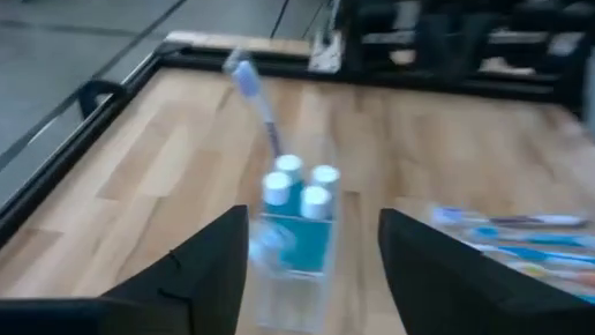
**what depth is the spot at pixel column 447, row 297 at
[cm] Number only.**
7.2

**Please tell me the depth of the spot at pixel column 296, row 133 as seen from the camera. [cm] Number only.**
64.2

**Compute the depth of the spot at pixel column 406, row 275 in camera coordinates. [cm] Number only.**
8.9

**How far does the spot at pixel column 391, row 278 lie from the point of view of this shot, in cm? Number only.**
9.8

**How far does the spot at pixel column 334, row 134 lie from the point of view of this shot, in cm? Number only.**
64.1

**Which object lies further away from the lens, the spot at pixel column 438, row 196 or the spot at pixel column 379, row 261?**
spot at pixel column 438, row 196

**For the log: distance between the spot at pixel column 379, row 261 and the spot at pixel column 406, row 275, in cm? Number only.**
35.0

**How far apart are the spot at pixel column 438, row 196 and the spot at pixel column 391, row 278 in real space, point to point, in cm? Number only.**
44.8

